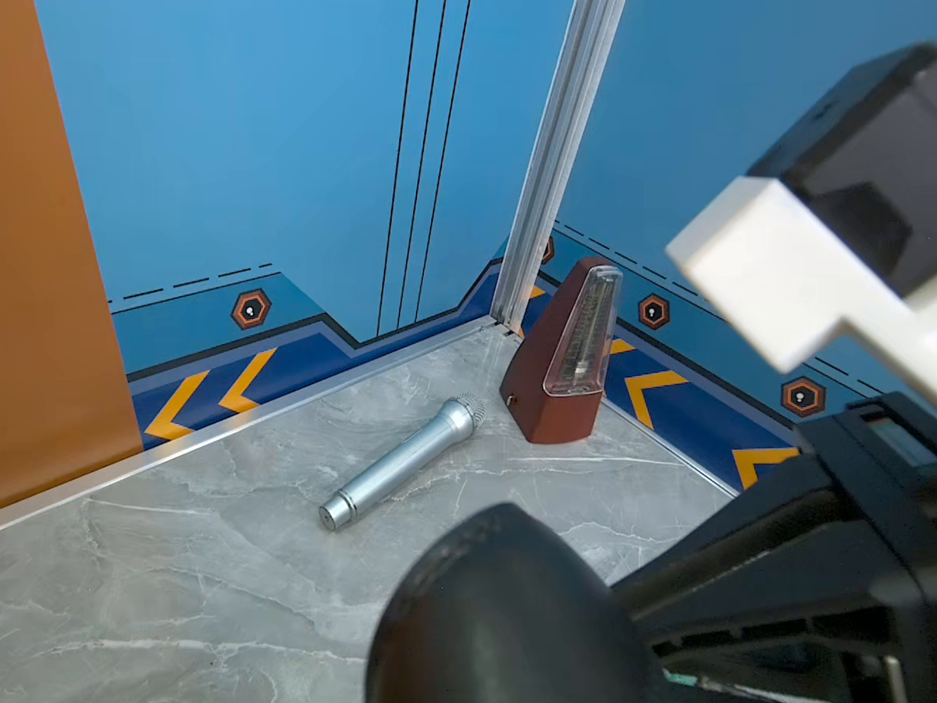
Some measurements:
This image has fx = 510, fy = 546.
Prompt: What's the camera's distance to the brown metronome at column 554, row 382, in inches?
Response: Around 23.9 in

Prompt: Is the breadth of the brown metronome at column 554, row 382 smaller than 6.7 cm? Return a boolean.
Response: False

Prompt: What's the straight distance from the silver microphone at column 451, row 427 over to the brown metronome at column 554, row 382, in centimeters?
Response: Around 13.5 cm

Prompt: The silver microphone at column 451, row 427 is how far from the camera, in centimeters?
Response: Around 58.3 cm

